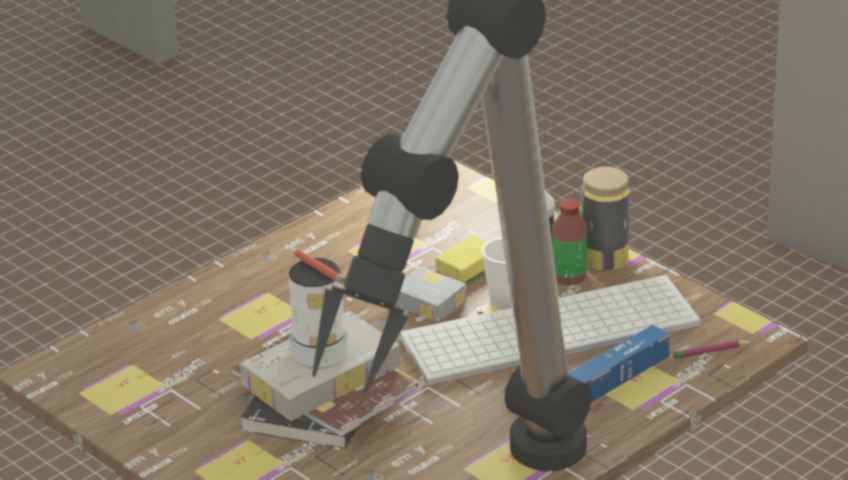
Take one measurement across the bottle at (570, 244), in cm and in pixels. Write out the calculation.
Actual span ≈ 14.0 cm
Edge pixels: (570, 199), (570, 285)
Span in the image = 285 - 199 = 86 px
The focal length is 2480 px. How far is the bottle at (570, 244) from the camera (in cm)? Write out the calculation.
Depth = focal length * actual span / span in the image = 2480 * 14.0 / 86 = 403.7 cm
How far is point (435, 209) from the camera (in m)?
3.048
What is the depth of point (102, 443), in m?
3.534
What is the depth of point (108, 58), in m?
5.907
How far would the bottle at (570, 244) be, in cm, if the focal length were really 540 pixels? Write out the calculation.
Depth = focal length * actual span / span in the image = 540 * 14.0 / 86 = 87.9 cm
